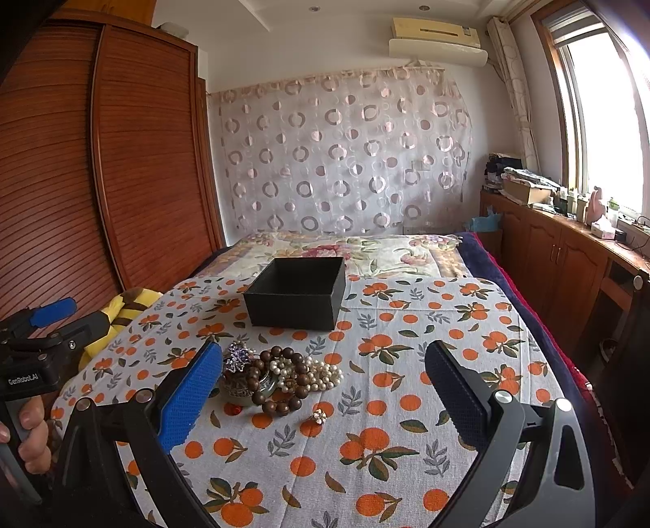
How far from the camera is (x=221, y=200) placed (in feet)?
7.55

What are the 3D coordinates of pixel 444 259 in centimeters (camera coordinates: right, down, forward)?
(59.3, -7.0, 113.5)

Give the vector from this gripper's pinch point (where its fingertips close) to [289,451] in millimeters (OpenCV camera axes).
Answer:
(-32, 123, 53)

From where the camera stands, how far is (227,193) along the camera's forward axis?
88.92 inches

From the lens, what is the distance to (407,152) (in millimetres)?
1856

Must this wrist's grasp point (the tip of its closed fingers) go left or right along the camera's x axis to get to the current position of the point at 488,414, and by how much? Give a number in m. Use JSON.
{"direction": "right", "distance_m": 0.049}

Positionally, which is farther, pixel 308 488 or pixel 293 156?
pixel 293 156

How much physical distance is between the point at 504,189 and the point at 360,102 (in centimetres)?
137.9

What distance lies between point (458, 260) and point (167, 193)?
148.0 centimetres

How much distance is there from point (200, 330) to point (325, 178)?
1965 millimetres

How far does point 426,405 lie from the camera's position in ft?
0.69

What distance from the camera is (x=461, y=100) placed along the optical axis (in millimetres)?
1534

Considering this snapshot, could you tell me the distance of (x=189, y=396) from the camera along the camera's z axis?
75 mm

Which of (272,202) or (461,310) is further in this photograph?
(272,202)

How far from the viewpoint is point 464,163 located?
69.94 inches

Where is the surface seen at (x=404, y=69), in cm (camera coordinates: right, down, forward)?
(68.7, -174.6, 151.8)

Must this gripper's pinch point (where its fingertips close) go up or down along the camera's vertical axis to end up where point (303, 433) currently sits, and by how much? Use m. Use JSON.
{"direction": "down", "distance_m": 0.113}

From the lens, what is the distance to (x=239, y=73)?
1.71 metres

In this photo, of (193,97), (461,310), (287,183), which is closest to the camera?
(461,310)

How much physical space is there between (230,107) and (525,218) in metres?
2.61

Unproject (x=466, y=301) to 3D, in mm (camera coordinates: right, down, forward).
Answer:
(230, 45, 356)

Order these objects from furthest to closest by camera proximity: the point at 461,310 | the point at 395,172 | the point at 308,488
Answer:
the point at 395,172 > the point at 461,310 > the point at 308,488

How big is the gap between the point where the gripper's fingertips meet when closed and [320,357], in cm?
17.7

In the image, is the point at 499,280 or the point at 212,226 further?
the point at 212,226

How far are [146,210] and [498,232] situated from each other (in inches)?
87.25

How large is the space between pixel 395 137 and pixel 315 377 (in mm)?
2097

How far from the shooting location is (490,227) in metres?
1.57
